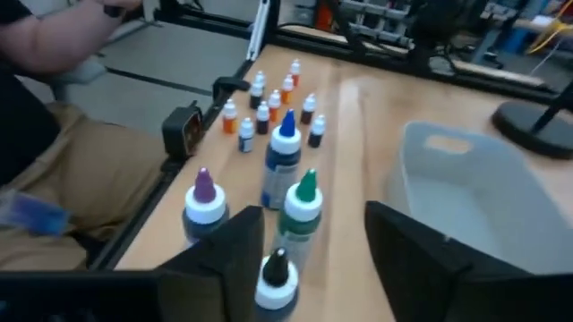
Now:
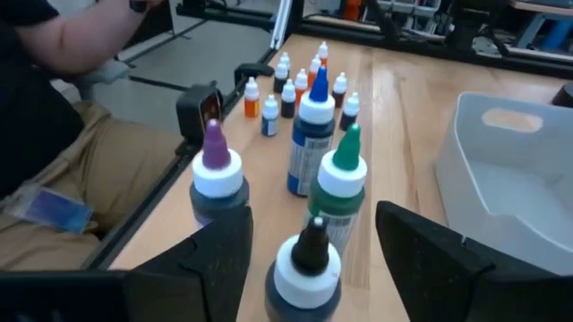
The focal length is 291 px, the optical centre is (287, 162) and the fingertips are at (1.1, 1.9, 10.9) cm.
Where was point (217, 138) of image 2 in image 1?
[206, 179]
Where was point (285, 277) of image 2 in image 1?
[257, 288]
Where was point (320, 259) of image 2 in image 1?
[281, 276]
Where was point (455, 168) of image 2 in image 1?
[398, 185]
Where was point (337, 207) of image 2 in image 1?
[299, 228]
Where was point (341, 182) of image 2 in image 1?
[302, 210]
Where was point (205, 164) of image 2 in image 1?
[195, 198]
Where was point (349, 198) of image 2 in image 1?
[308, 221]
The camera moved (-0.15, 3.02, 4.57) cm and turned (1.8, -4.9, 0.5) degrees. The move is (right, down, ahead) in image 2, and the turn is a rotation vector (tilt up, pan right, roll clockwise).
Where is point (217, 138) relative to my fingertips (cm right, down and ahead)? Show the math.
In image 1: (206, 179)
Lens distortion: small
Corrected for the turn = (206, 179) rotated by (-1.8, 4.9, -0.5) degrees = (232, 188)
Shift in y = 188 - 138 = 50 px
Pixels from centre = 188 - 162 = 26 px
Depth = (focal length * move down - pixels from centre * move ahead) / shift = (291 * 3.02 - 26 * 4.57) / 50 = (878.82 - 118.82) / 50 = 760 / 50 = 15.2 cm
Right of the camera = (x - centre x) * depth / focal length = (217 - 287) * 15.2 / 291 = -3.7 cm
Down from the camera = (y - centre y) * depth / focal length = (138 - 162) * 15.2 / 291 = -1.3 cm
Offset = (right, down, depth) - fingertips = (-3.7, -1.3, 15.2) - (1.1, 1.9, 10.9) = (-4.8, -3.2, 4.3) cm
Would closing now pinch that exact spot? no
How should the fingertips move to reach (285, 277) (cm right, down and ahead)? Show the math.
In image 1: (257, 288)
Lens distortion: small
Corrected for the turn = (257, 288) rotated by (-1.8, 4.9, -0.5) degrees = (283, 298)
Shift in y = 298 - 277 = 21 px
Pixels from centre = 298 - 162 = 136 px
Depth = (focal length * move down - pixels from centre * move ahead) / shift = (291 * 3.02 - 136 * 4.57) / 21 = (878.82 - 621.52) / 21 = 257.3 / 21 = 12.3 cm
Right of the camera = (x - centre x) * depth / focal length = (285 - 287) * 12.3 / 291 = -0.1 cm
Down from the camera = (y - centre y) * depth / focal length = (277 - 162) * 12.3 / 291 = 4.9 cm
Offset = (right, down, depth) - fingertips = (-0.1, 4.9, 12.3) - (1.1, 1.9, 10.9) = (-1.2, 3.0, 1.4) cm
Would closing now pinch that exact spot? no
